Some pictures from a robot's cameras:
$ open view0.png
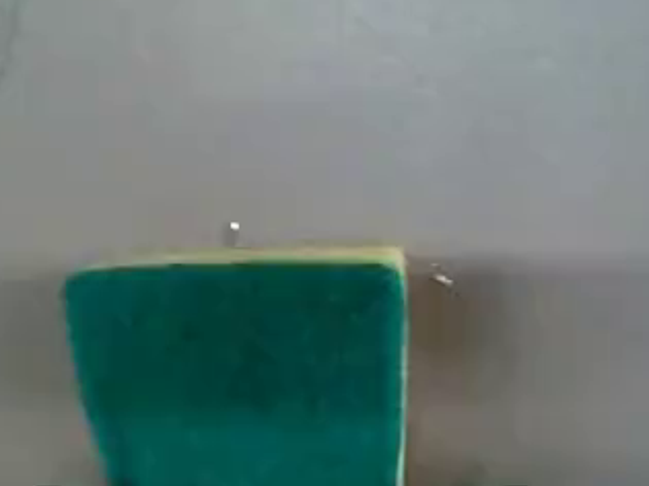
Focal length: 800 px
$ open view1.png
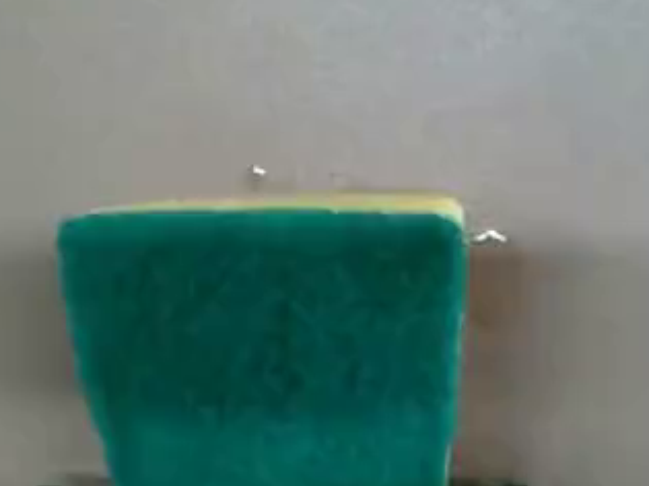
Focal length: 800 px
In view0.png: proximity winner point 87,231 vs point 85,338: Point 85,338
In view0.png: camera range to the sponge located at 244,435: 159 millimeters
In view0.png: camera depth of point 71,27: 183 millimeters
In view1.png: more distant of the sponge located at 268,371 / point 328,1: Point 328,1
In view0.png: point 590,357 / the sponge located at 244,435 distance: 80 millimeters
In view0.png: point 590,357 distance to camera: 179 millimeters
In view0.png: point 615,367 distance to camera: 179 millimeters
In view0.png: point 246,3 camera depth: 179 millimeters
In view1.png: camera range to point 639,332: 155 millimeters
